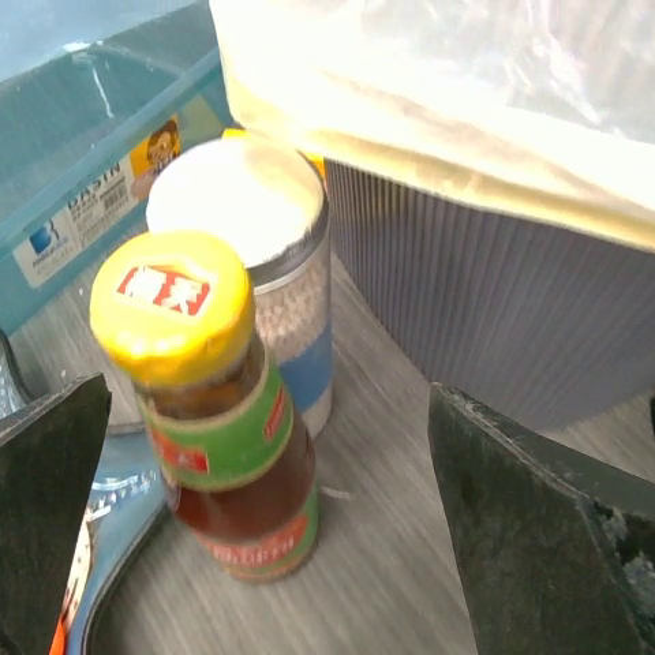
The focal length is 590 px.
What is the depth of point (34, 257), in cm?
31.0
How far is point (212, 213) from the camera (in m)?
0.181
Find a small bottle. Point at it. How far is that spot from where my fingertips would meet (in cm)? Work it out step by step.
Where the fingertips would meet: pixel (263, 396), depth ≈ 14.9 cm
Small bottle: pixel (173, 314), depth ≈ 11.2 cm
Ahead = object depth − fingertip depth = 11.2 − 14.9 = -3.7 cm
Right of the fingertips ≈ -1.6 cm
Down from the fingertips ≈ -2.0 cm
Total distance = √(ahead² + right² + down²) = √((-3.7)² + (-1.6)² + (-2.0)²) = 4.5 cm
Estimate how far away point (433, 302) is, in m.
0.257
